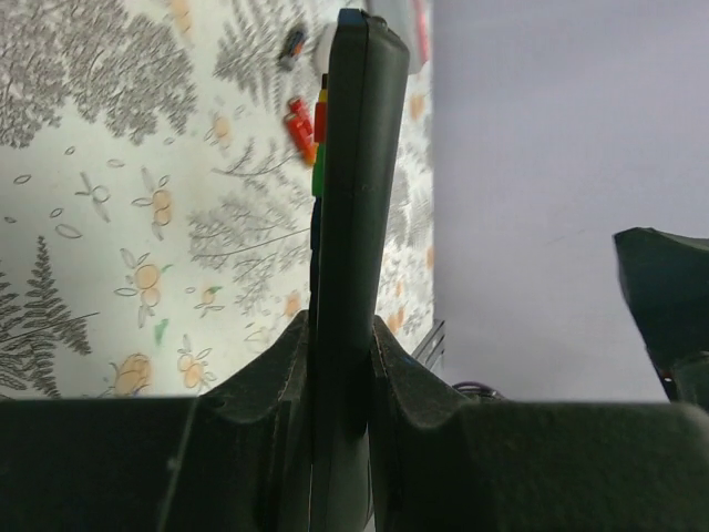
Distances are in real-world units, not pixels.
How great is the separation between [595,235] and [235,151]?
0.61m

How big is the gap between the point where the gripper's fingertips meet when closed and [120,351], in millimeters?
103

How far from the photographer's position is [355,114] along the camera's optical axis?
7.0cm

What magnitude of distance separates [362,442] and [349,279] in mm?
44

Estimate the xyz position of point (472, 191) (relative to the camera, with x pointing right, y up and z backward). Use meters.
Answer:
(0.214, 0.133, -0.733)

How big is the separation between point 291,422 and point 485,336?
2.468 ft

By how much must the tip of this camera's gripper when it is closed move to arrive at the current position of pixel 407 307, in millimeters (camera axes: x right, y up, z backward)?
(85, -33, -446)

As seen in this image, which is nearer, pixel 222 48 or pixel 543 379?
pixel 222 48

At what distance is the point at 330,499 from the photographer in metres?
0.10

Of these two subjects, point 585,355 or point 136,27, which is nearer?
point 136,27

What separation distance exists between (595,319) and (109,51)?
2.405ft

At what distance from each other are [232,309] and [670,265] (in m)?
0.24

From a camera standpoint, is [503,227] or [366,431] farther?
[503,227]

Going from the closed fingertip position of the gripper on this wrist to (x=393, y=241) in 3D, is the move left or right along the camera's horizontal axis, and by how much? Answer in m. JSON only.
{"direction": "right", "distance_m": 0.060}

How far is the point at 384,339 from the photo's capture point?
0.11 meters

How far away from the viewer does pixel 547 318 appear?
719 mm

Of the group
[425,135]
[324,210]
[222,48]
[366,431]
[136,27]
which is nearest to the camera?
[324,210]

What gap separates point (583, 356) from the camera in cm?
70.5

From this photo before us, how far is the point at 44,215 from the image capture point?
0.15 m

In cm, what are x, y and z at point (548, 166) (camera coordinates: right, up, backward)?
(31.9, 16.2, -67.9)

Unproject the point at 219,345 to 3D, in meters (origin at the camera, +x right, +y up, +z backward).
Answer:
(-0.071, -0.042, -0.244)

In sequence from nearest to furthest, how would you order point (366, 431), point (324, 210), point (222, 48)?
point (324, 210), point (366, 431), point (222, 48)

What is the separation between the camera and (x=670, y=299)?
24.9 cm

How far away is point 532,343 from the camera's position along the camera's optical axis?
0.74 metres

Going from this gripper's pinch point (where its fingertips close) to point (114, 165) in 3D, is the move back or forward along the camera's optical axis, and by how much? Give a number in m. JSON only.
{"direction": "forward", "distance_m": 0.030}

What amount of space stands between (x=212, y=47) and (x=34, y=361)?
174mm

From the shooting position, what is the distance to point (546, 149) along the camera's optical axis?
0.68 m
